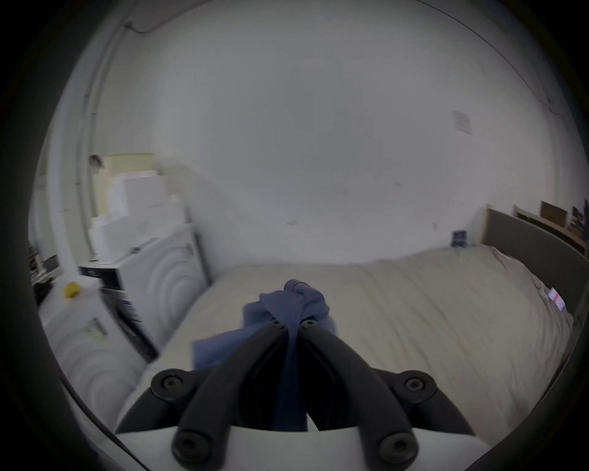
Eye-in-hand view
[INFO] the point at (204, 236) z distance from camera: 42.1in
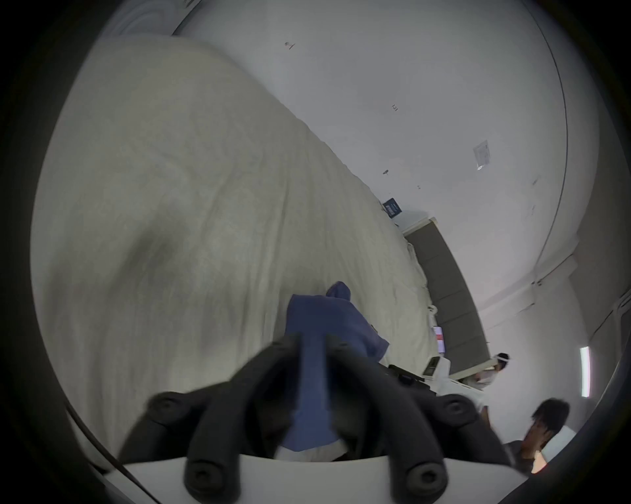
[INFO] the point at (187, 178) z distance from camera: 6.6in
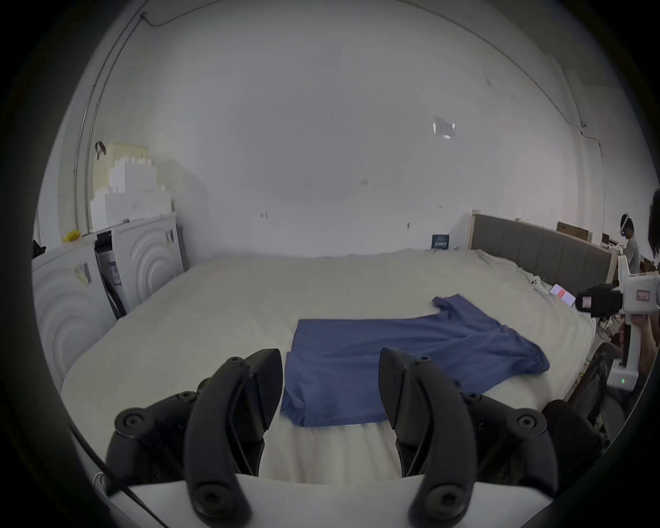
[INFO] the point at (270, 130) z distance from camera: 39.7in
